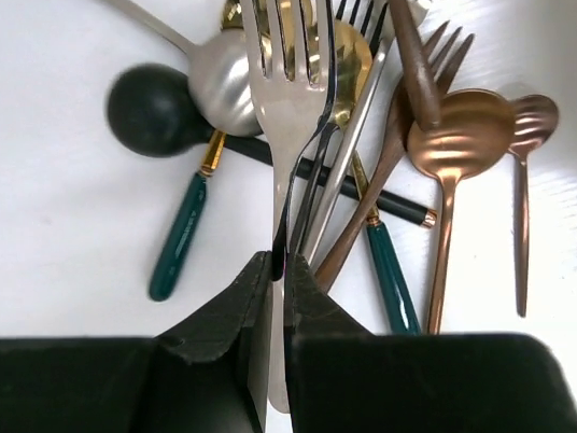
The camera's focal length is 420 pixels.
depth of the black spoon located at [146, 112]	20.0 cm
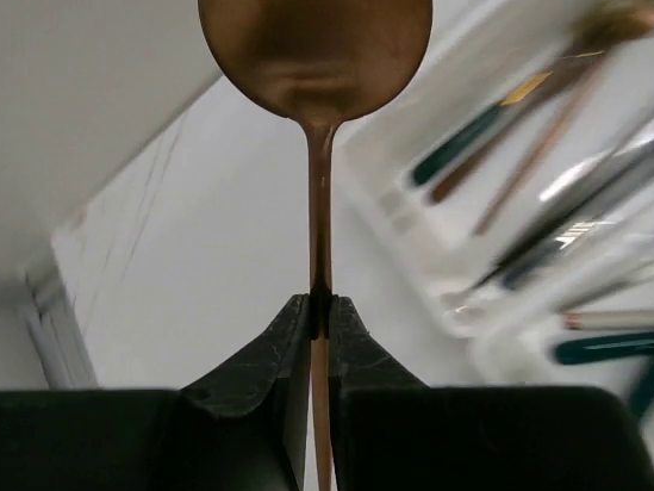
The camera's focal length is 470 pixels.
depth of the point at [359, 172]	29.0 cm
